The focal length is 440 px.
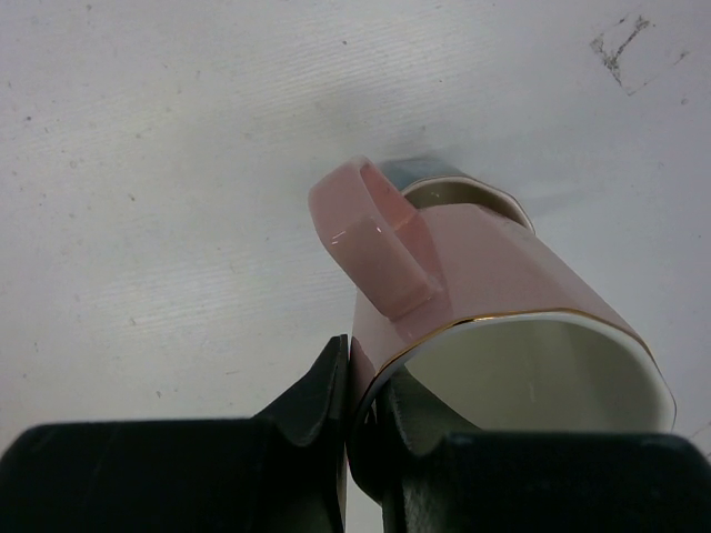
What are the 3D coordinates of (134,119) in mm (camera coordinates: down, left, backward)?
(-96, 143, -269)

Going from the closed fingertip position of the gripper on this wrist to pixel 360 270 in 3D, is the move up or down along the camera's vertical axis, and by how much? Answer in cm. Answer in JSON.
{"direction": "up", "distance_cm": 1.9}

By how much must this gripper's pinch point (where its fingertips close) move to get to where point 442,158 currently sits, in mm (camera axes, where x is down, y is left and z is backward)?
(-93, -53, -137)

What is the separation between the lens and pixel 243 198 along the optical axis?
291 mm

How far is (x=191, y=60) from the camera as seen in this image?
0.26m

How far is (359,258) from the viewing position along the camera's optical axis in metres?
0.10

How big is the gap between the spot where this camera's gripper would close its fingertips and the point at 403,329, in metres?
0.04

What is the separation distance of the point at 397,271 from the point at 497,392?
85 millimetres

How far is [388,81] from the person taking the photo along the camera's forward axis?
26.8cm

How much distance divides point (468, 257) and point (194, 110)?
0.22m

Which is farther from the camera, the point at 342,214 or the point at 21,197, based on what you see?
the point at 21,197

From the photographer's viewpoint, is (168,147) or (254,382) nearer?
(168,147)

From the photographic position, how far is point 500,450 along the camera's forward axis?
0.03m

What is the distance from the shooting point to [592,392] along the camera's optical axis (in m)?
0.14

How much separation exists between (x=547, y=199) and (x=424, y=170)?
0.290ft

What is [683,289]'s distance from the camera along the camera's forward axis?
33.2cm

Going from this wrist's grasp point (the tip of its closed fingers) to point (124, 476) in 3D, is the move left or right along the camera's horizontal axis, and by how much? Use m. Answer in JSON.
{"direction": "left", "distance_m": 0.016}

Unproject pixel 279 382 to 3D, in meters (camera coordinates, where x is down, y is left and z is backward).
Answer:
(0.087, 0.067, -0.347)

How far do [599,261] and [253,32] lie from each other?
28.0 centimetres

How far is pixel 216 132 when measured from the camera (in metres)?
0.27

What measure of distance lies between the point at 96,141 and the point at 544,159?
0.29m

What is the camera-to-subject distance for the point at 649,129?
0.937 feet

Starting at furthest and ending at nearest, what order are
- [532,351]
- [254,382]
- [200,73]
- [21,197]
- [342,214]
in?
[254,382]
[21,197]
[200,73]
[532,351]
[342,214]

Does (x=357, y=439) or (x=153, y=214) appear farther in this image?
(x=153, y=214)

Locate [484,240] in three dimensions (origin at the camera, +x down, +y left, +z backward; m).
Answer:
(-0.010, -0.037, -0.134)

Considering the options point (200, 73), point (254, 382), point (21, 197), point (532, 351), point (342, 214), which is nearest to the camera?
point (342, 214)

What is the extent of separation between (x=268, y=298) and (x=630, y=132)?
27.2 centimetres
